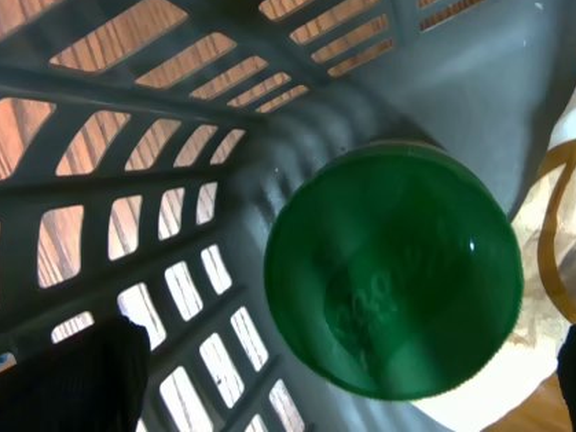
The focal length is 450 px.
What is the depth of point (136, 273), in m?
0.142
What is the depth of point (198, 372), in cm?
15.2
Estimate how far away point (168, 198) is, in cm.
15.4
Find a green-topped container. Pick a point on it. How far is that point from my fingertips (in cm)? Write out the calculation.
Where the fingertips would meet: pixel (345, 343), depth ~ 9.5 cm
Green-topped container: pixel (395, 260), depth ~ 11.3 cm
Ahead = object depth - fingertip depth = 11.3 - 9.5 = 1.8 cm
Right of the fingertips ~ 1.2 cm
Down from the fingertips ~ -1.5 cm
Distance = sqrt(ahead**2 + right**2 + down**2) = sqrt(1.8**2 + 1.2**2 + (-1.5)**2) = 2.6 cm
